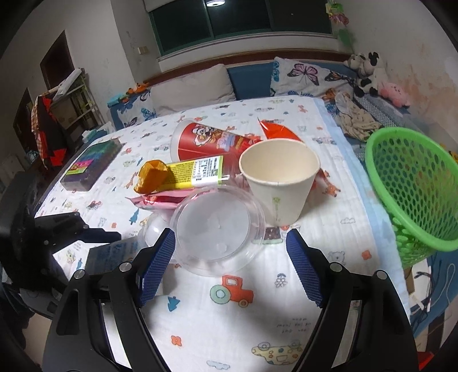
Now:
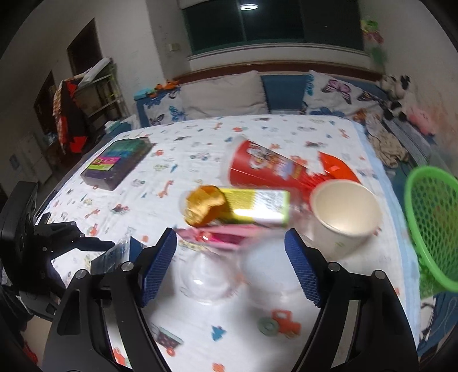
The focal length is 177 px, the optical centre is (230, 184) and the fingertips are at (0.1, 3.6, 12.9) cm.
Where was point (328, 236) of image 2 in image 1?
[261, 192]
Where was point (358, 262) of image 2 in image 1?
[314, 225]
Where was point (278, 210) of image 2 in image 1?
[213, 173]
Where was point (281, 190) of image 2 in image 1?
[217, 156]
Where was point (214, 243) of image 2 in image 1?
[158, 205]
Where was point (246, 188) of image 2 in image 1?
[188, 160]
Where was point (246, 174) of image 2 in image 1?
[192, 152]
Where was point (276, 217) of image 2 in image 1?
[212, 181]
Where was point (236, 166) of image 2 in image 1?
[183, 146]
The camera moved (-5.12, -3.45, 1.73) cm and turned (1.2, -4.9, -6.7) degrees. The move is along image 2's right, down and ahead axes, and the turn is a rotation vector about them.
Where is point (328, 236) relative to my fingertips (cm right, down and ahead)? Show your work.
In image 1: (261, 192)
Lens distortion: too large to triangulate
Depth by eye ≈ 14.1 cm
Right of the camera ≈ 9.1 cm
Down from the camera ≈ 4.8 cm
Offset = (right, down, depth) − fingertips = (9.1, 4.8, 14.1) − (0.1, 3.6, 12.9) = (9.0, 1.2, 1.2) cm
Between the fingers? no
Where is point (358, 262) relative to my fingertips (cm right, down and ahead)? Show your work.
In image 1: (314, 225)
Lens distortion: too large to triangulate
Depth by eye ≈ 16.3 cm
Right of the camera ≈ 16.1 cm
Down from the camera ≈ 9.9 cm
Offset = (right, down, depth) − fingertips = (16.1, 9.9, 16.3) − (0.1, 3.6, 12.9) = (16.0, 6.3, 3.4) cm
Between the fingers? no
